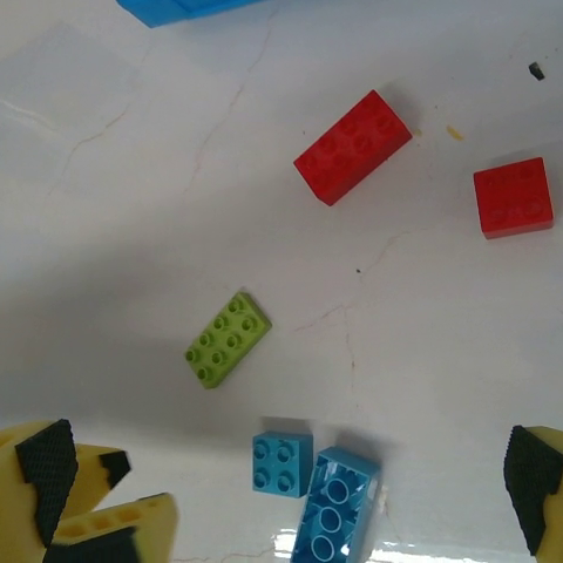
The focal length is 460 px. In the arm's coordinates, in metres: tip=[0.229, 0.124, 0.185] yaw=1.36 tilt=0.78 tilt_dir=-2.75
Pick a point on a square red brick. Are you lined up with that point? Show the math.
Square red brick: pixel (513, 197)
Where the gripper would land if it went straight down: (448, 388)
Error right in the picture ≈ 0.038 m
Error up in the picture ≈ 0.094 m
Picture right, in the arm's axes = (cos(yaw), sin(yaw)) = (cos(1.36), sin(1.36)) = (0.209, 0.978)
Picture up, in the arm's axes = (-sin(yaw), cos(yaw)) = (-0.978, 0.209)
Move = error right × picture right + error up × picture up = 0.038 × (0.209, 0.978) + 0.094 × (-0.978, 0.209) = (-0.084, 0.057) m
Goal = tip + move = (0.229, 0.124) + (-0.084, 0.057) = (0.145, 0.181) m
Distance to move = √((-0.084)² + 0.057²) = 0.102 m
Lined up (within 0.02 m)? 0.102 ≥ 0.02, so no
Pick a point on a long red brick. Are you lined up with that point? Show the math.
Long red brick: pixel (353, 147)
Where the gripper would land if it went straight down: (448, 388)
Error right in the picture ≈ -0.042 m
Error up in the picture ≈ 0.136 m
Picture right, in the arm's axes = (cos(yaw), sin(yaw)) = (cos(1.36), sin(1.36)) = (0.209, 0.978)
Picture up, in the arm's axes = (-sin(yaw), cos(yaw)) = (-0.978, 0.209)
Move = error right × picture right + error up × picture up = -0.042 × (0.209, 0.978) + 0.136 × (-0.978, 0.209) = (-0.142, -0.013) m
Goal = tip + move = (0.229, 0.124) + (-0.142, -0.013) = (0.087, 0.111) m
Distance to move = √((-0.142)² + (-0.013)²) = 0.143 m
Lined up (within 0.02 m)? 0.143 ≥ 0.02, so no
